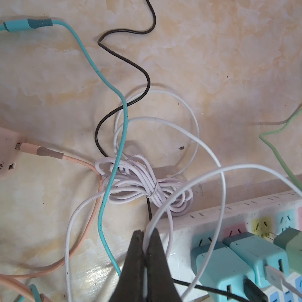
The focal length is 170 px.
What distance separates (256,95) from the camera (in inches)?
10.32

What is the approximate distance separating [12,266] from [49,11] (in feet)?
0.807

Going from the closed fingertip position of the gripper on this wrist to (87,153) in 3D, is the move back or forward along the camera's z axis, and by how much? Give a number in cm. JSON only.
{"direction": "forward", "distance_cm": 8.8}

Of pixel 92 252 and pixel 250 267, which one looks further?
pixel 92 252

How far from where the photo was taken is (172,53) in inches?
8.49

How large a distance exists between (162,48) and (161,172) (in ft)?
0.484

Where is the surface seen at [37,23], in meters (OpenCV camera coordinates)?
(-0.113, -0.118, 0.157)

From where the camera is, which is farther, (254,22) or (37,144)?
(254,22)

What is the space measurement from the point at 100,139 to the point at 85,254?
118mm

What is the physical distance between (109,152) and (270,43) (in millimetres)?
298

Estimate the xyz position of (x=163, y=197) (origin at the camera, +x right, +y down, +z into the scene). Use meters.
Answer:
(0.013, 0.048, 0.193)

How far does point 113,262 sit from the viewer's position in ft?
0.567

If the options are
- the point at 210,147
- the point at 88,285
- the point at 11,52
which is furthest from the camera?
the point at 210,147

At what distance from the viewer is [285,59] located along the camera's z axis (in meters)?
0.282

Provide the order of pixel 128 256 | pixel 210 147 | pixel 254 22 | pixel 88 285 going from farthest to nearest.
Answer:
1. pixel 254 22
2. pixel 210 147
3. pixel 88 285
4. pixel 128 256

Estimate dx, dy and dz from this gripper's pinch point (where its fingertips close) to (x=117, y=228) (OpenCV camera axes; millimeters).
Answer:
(-34, 36, 99)

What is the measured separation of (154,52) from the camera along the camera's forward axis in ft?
0.681

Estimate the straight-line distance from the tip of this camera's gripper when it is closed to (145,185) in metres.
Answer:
0.084

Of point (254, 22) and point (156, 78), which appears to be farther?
point (254, 22)

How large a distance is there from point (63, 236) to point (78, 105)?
13.2cm

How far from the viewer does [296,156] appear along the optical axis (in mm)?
291

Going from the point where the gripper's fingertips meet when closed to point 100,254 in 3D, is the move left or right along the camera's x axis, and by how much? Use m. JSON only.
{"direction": "left", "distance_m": 0.051}

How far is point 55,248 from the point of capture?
17.5 centimetres

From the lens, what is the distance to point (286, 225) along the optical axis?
0.786 feet

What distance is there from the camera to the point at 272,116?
273mm

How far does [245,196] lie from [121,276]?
244 millimetres

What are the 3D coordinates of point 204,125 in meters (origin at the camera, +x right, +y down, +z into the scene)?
(0.072, -0.034, 0.232)
